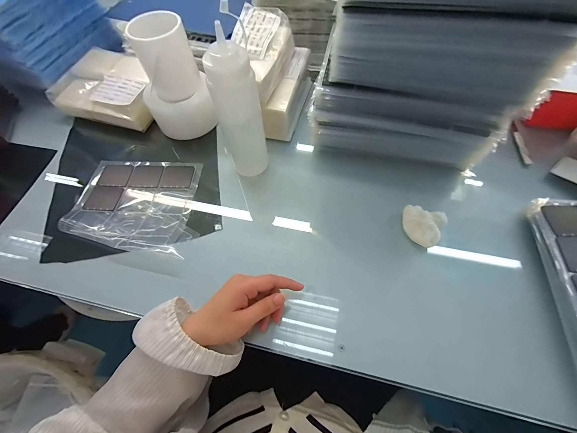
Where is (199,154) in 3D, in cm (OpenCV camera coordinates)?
(-18.3, -12.7, 54.7)

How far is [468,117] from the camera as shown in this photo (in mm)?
379

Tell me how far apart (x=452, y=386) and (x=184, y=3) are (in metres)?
1.011

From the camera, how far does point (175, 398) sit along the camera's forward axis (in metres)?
0.320

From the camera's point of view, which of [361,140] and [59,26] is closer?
[361,140]

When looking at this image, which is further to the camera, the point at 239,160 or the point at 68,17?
the point at 68,17

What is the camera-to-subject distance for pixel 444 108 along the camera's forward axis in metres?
0.381

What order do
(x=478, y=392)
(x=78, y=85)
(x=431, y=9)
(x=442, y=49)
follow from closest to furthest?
(x=431, y=9) < (x=442, y=49) < (x=478, y=392) < (x=78, y=85)

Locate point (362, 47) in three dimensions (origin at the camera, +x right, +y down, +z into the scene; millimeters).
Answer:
(98, -222, 350)

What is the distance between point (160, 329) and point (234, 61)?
0.329 m

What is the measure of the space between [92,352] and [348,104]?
2.379ft

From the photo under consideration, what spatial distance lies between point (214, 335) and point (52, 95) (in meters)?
0.605

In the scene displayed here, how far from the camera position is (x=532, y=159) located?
0.474 m

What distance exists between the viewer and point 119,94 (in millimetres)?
520

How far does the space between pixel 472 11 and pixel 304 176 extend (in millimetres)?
354

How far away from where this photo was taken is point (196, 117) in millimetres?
520

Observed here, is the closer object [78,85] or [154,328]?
[154,328]

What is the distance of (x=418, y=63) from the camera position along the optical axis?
0.354 meters

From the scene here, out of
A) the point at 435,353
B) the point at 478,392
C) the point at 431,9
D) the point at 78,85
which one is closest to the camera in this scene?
the point at 431,9

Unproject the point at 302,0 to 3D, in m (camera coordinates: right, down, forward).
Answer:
(0.025, -0.401, 0.495)

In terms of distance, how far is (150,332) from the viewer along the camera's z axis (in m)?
0.312

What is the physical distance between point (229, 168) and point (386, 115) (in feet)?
0.999

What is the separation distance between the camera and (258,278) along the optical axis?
13.07 inches
